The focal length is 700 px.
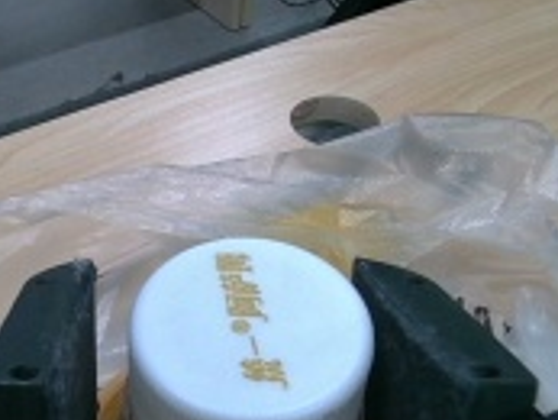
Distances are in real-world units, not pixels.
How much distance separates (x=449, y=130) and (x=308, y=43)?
0.235 m

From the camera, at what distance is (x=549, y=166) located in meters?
0.257

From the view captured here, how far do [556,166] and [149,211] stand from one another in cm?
13.8

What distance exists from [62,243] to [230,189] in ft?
0.200

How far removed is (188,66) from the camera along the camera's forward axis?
159.9 cm

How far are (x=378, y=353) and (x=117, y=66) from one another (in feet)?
5.164

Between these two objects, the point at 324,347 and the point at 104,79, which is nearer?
the point at 324,347

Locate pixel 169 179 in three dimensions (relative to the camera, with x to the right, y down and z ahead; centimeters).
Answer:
(-3.8, -1.0, 24.0)

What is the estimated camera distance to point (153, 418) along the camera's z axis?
76mm

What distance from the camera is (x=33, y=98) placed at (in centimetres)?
146.6

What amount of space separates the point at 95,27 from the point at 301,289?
1.732 m

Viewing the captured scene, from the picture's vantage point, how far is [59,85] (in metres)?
1.507

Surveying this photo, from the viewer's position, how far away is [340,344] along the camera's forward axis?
0.277 feet

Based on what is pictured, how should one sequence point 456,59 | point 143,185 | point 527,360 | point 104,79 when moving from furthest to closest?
point 104,79 > point 456,59 > point 527,360 > point 143,185

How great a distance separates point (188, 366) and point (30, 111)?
1.460 meters

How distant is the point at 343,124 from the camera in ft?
1.344

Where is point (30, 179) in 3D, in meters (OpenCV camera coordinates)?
(-0.130, -0.017, 0.354)

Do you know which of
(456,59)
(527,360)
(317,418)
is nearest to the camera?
(317,418)

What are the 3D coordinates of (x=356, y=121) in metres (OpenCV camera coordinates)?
(0.041, -0.049, 0.414)

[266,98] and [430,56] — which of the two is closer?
[266,98]

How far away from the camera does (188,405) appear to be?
74 mm

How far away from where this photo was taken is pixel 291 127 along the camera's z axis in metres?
0.404

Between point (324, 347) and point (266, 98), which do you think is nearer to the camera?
point (324, 347)
